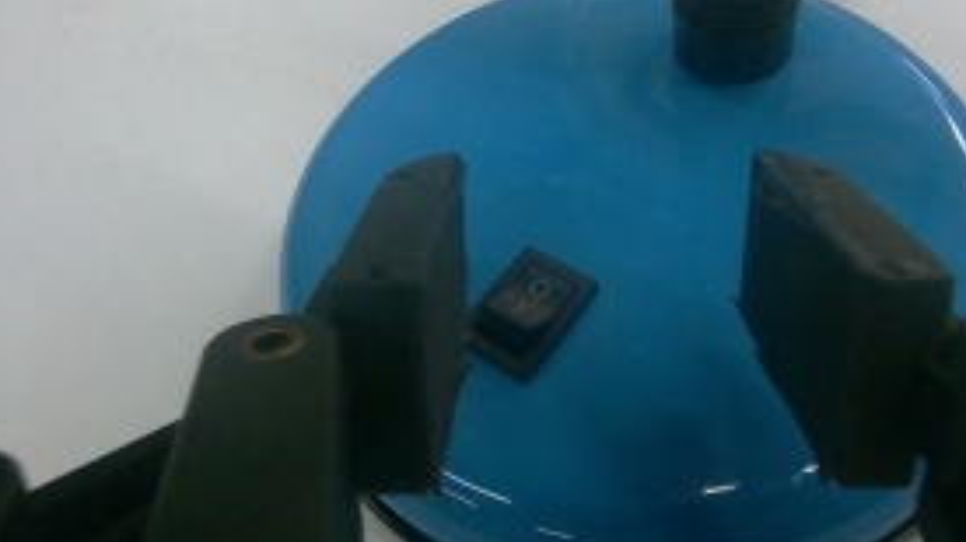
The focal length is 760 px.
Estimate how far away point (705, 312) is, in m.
0.125
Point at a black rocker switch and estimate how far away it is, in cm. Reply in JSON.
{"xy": [523, 316], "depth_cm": 12.5}
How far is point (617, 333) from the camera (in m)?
0.124
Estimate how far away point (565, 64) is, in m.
0.161
